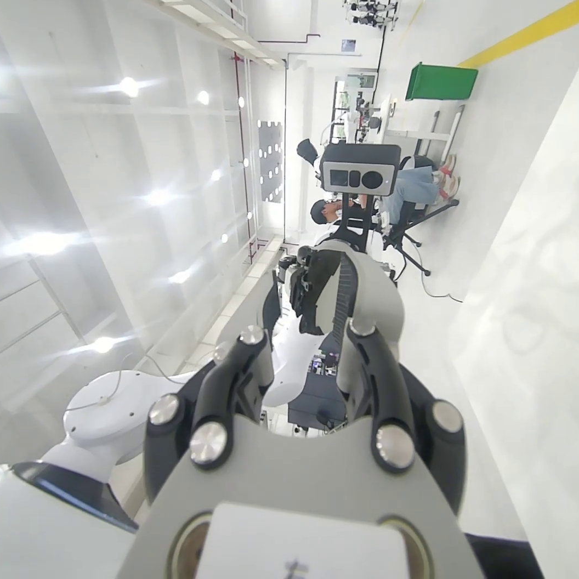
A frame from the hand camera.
The real-world length of the green bin comes to approximately 48 cm.
Comparing the green bin with the white label at (250,541), the nearer to the camera is the white label.
Taking depth into account, the white label at (250,541) and the green bin at (437,83) are 262 cm apart.
